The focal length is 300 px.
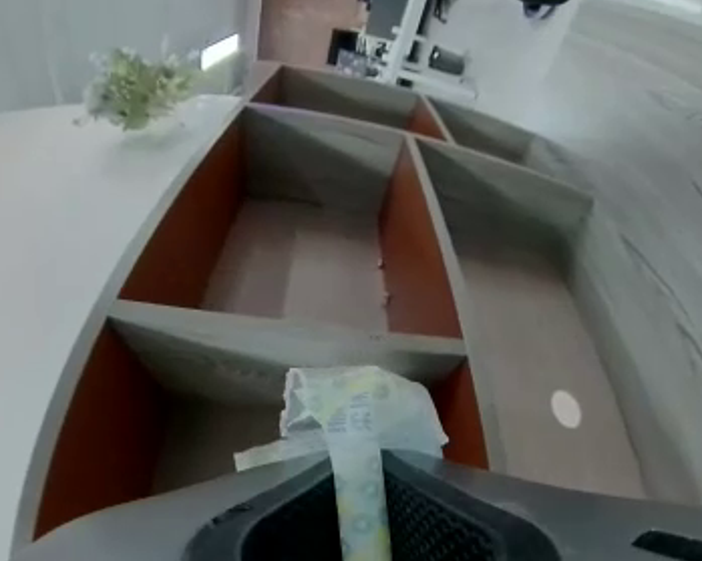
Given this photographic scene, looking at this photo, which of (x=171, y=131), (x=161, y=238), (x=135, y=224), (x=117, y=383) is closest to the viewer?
(x=117, y=383)

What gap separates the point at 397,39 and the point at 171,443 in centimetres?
287.6

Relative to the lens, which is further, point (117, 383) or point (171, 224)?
point (171, 224)

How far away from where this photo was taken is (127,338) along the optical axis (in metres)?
0.150

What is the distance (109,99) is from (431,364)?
2.025 feet

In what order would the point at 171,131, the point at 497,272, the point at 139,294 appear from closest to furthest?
the point at 139,294
the point at 497,272
the point at 171,131

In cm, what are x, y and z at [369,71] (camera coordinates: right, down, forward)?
(15.5, -187.8, 243.3)

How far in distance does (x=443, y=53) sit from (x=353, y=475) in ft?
12.216

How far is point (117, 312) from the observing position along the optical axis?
0.459ft

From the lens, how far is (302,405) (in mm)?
111

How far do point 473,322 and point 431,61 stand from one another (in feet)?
11.718

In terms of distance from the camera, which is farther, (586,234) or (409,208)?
(586,234)

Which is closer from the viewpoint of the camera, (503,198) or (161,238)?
(161,238)

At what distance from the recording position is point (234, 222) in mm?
390

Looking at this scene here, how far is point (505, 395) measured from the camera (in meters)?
0.303

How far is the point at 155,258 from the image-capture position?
7.54 inches

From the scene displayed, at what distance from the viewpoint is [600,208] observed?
1.370 ft

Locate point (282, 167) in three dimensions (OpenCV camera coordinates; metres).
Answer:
(-0.096, -0.160, 0.412)

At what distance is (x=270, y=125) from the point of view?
0.365 metres

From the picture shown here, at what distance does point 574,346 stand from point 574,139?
0.407m

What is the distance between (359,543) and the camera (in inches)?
3.34

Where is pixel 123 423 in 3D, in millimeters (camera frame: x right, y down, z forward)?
(-141, 86, 150)

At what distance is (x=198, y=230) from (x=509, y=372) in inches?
14.65
